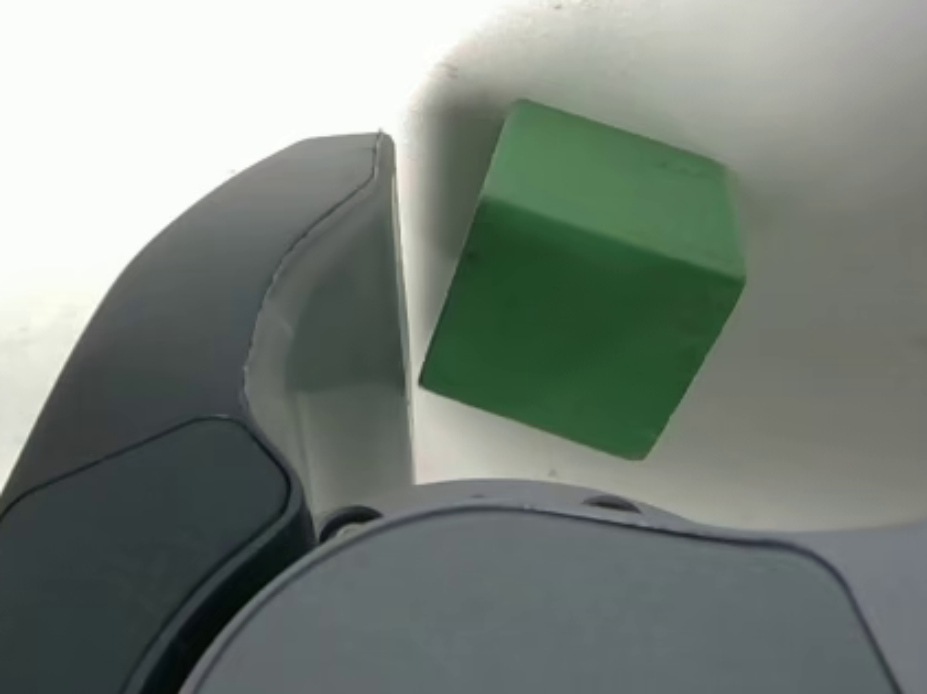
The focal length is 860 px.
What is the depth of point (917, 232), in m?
0.152
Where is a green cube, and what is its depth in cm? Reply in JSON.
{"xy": [597, 280], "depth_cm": 12.7}
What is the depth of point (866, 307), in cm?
16.1
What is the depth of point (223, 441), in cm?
7.2
